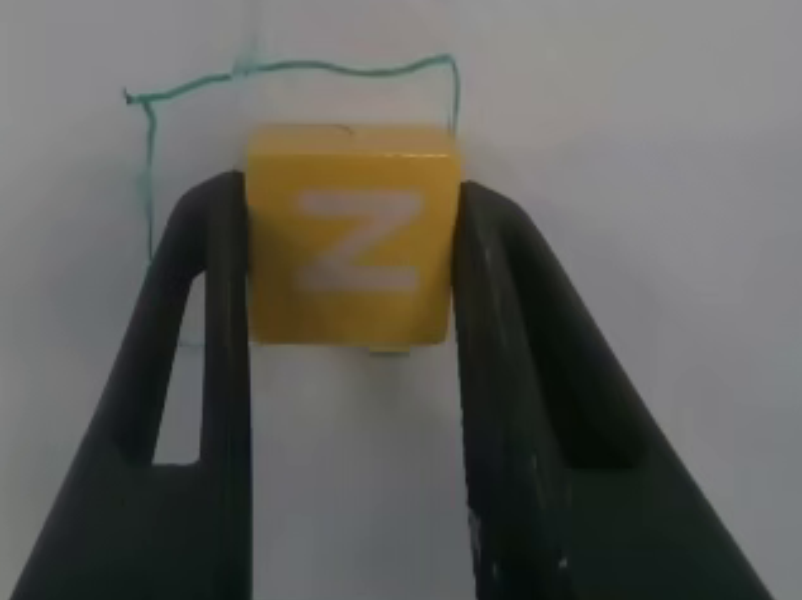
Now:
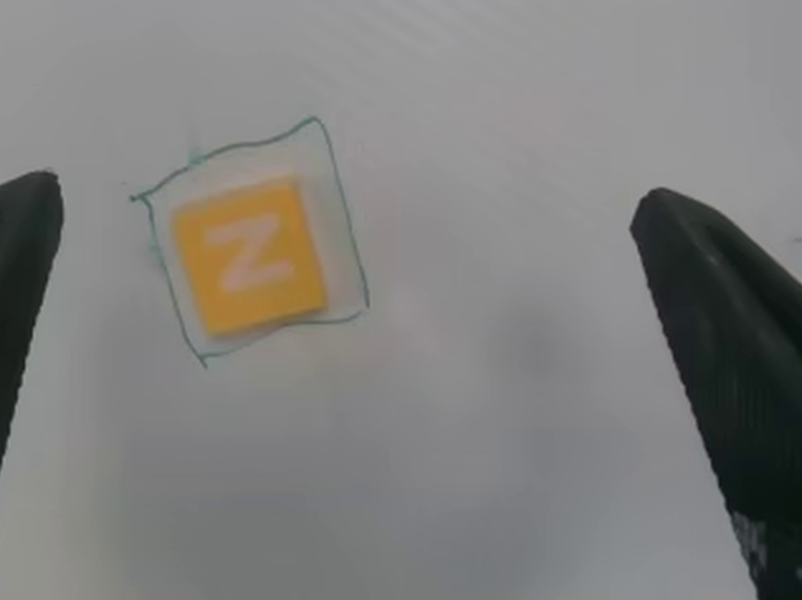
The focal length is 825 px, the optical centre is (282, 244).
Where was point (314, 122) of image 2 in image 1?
[446, 65]
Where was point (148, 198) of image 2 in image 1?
[152, 105]
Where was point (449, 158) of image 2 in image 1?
[610, 171]
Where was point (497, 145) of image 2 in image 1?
[684, 173]
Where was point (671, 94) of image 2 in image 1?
out of view
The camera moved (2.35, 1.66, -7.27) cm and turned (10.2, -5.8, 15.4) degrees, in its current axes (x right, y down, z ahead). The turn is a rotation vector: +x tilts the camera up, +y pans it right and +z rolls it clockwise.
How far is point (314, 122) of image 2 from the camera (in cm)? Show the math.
Match in image 1: (446, 65)
Lens distortion: small
With the camera's turn undone = (446, 65) rotated by (-10.2, 5.8, -15.4) degrees = (494, 163)
Disparity in x = 494 - 314 = 180 px
Pixels from centre = 494 - 282 = 212 px
Depth = (focal length * move right - pixels from centre * move ahead) / disparity = (825 * 2.35 - 212 * (-7.27)) / 180 = (1938.75 - (-1541.24)) / 180 = 3479.99 / 180 = 19.3 cm
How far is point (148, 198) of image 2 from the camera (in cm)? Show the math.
Match in image 1: (152, 105)
Lens distortion: small
With the camera's turn undone = (152, 105) rotated by (-10.2, 5.8, -15.4) degrees = (225, 280)
Disparity in y = 280 - 198 = 82 px
Pixels from centre = 280 - 244 = 36 px
Depth = (focal length * move down - pixels from centre * move ahead) / disparity = (825 * 1.66 - 36 * (-7.27)) / 82 = (1369.5 - (-261.72)) / 82 = 1631.22 / 82 = 19.9 cm
